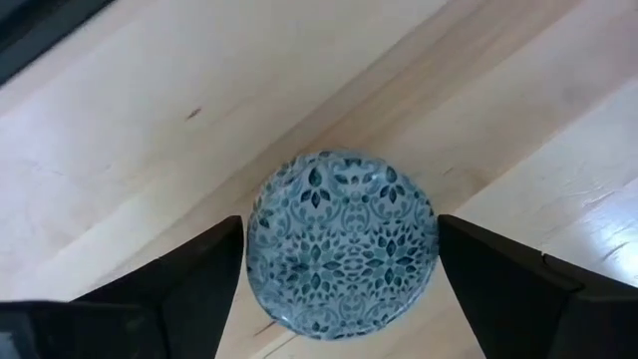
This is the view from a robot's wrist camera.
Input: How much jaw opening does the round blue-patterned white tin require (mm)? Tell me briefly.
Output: I'd say 58 mm.
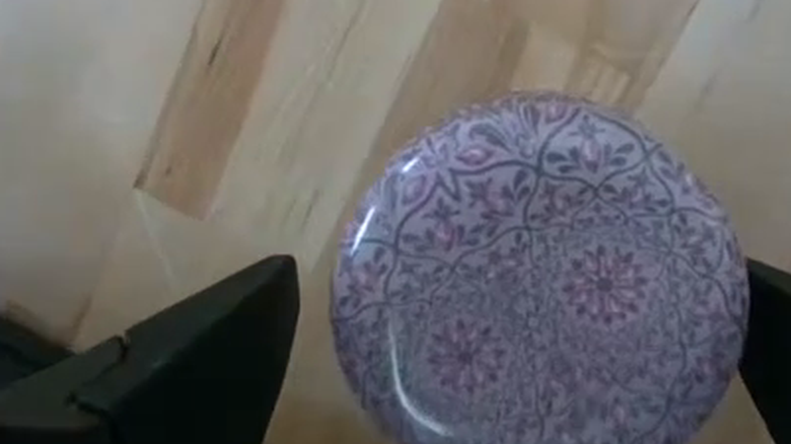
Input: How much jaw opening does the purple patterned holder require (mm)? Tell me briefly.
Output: I'd say 59 mm.
